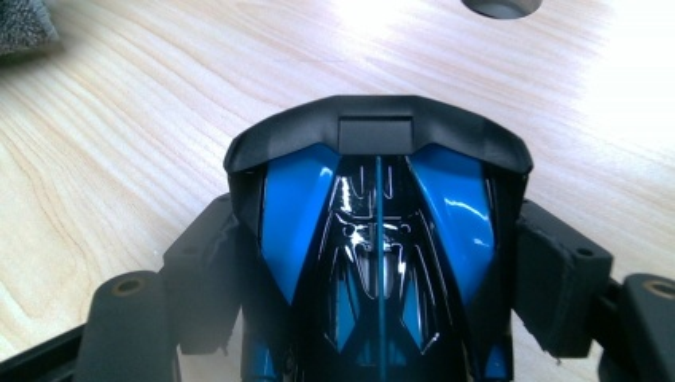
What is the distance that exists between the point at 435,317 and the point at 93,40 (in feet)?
0.84

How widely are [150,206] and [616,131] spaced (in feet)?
0.71

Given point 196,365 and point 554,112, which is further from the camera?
point 554,112

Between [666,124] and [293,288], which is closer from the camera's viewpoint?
[293,288]

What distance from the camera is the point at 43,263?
0.15 metres

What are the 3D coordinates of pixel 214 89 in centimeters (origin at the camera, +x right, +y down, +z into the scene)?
(-6.7, -5.5, 18.9)

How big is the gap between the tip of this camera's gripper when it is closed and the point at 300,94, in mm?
95

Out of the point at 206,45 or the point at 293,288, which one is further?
the point at 206,45

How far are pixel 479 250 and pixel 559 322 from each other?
0.063 feet

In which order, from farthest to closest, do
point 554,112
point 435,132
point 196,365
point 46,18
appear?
point 46,18 > point 554,112 > point 196,365 > point 435,132

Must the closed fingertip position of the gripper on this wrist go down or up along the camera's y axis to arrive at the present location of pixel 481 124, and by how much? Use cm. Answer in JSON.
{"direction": "up", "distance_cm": 2.1}

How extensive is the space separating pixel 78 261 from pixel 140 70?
0.11m

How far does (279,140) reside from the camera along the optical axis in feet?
0.25

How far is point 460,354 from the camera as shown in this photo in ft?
0.24

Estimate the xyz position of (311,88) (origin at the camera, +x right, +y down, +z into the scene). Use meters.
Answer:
(-0.014, -0.054, 0.184)

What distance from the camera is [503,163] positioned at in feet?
0.24

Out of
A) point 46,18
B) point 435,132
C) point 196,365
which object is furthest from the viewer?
point 46,18

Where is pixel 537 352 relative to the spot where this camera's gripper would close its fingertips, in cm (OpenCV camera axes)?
(6.0, 4.9, 0.5)

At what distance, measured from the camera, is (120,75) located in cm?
19.9

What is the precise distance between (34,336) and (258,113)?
0.430 feet

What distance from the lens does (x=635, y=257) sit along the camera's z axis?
0.13 m

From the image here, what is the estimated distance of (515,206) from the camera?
0.253 feet

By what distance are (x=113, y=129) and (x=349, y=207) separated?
0.532ft

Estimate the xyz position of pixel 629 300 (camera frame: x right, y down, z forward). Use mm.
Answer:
(49, 18, 57)

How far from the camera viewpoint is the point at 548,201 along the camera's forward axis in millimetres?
144

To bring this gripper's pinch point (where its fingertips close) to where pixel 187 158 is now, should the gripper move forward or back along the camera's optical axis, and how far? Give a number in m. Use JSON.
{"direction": "forward", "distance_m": 0.056}

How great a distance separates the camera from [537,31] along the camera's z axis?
7.54 inches
